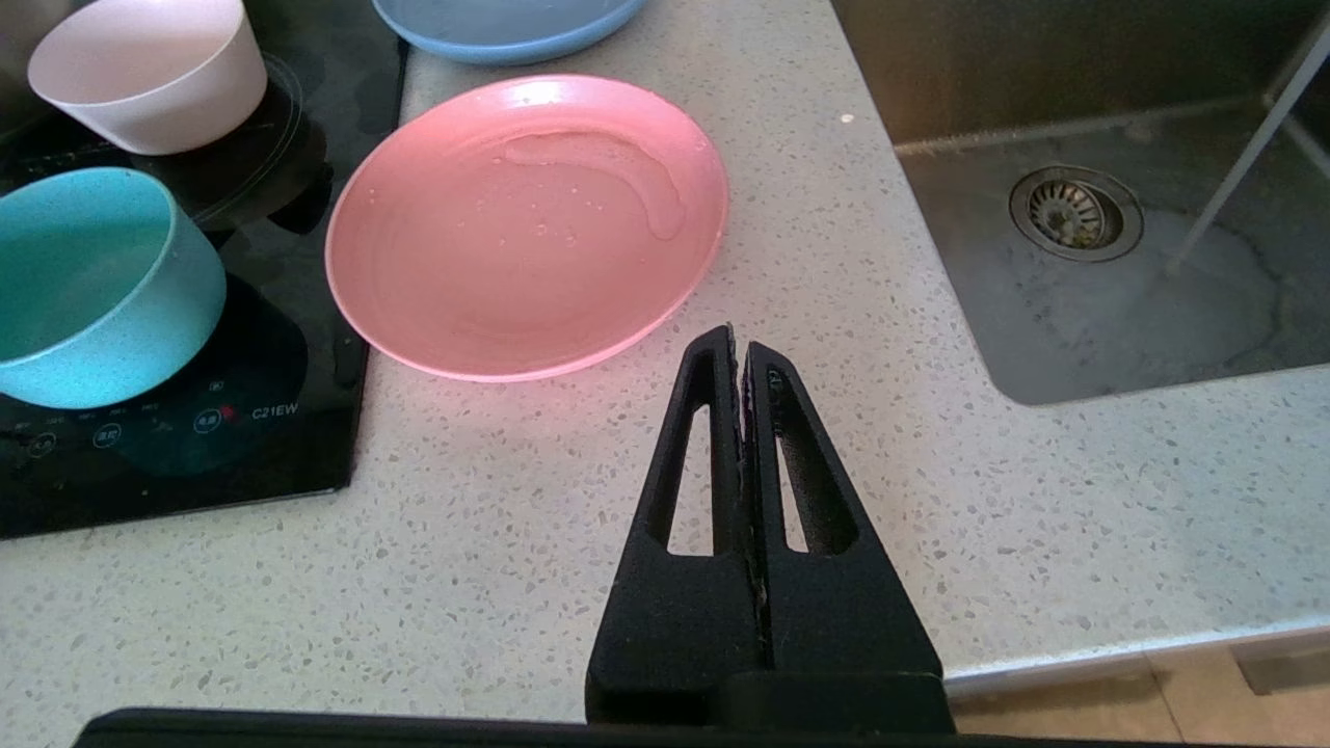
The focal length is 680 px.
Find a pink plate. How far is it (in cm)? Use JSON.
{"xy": [524, 232], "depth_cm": 36.7}
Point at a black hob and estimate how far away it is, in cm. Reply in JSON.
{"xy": [237, 437], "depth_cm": 31.2}
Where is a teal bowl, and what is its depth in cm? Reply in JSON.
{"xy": [112, 276], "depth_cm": 36.3}
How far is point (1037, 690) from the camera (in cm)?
25.4
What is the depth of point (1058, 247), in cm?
58.4
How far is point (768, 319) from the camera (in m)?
0.319
